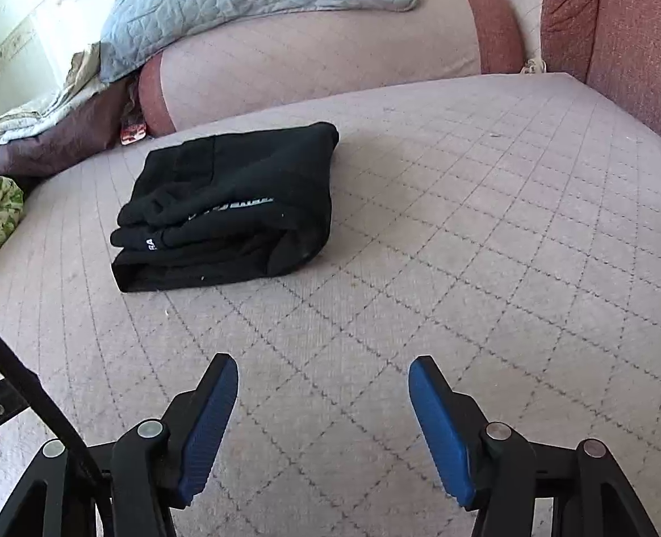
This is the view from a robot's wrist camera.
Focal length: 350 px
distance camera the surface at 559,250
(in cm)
About 19.6 cm
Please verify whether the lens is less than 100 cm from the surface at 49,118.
Yes
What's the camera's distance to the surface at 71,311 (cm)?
About 26.2 cm
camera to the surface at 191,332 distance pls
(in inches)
About 8.5 in
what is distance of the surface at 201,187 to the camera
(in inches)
About 10.5 in
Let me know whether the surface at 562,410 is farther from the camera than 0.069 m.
Yes
